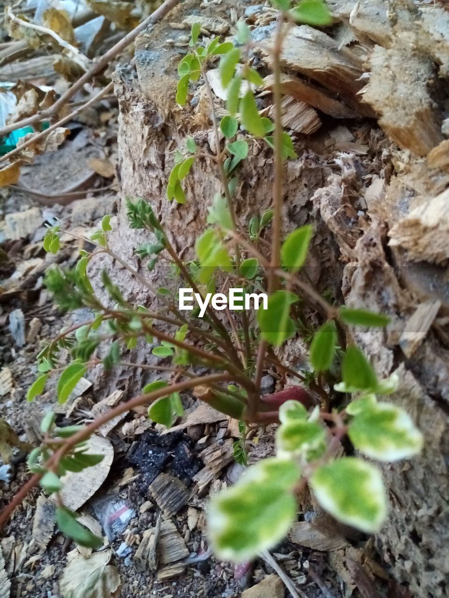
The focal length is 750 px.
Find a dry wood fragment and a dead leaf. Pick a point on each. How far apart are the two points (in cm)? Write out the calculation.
Dry wood fragment: at (404, 97), depth ≈ 29.1 cm
Dead leaf: at (89, 476), depth ≈ 34.2 cm
Difference in the image plane ≈ 20.5 cm
Depth difference = 34.2 − 29.1 = 5.1 cm
Total distance = √(difference in the image plane² + depth difference²) = √(20.5² + 5.1²) = 21.1 cm
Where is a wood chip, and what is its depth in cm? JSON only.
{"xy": [311, 96], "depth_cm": 32.6}
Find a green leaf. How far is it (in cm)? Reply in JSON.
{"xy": [254, 510], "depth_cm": 19.2}
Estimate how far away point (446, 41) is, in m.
0.297
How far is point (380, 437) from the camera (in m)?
0.206
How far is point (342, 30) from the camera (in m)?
0.345
